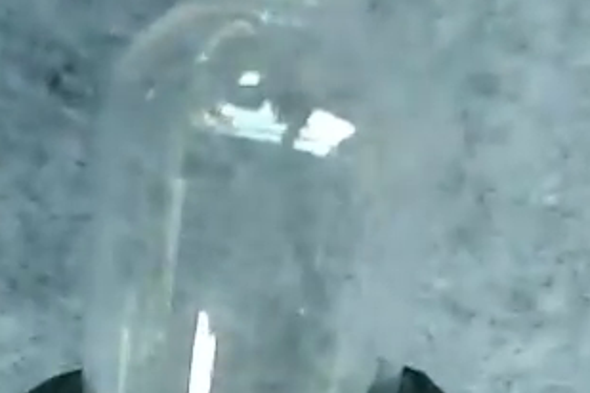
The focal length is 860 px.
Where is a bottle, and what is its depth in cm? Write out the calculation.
Pixel: (228, 374)
Endpoints: (93, 269), (348, 287)
Size in the image = sqrt((348 - 93)^2 + (287 - 269)^2) = 256 px
Physical size: about 3.8 cm
Depth = focal length * physical size / size in the image = 860 * 3.8 / 256 = 12.8 cm
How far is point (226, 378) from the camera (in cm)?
12.9
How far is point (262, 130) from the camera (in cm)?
11.5
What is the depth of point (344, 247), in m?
0.121
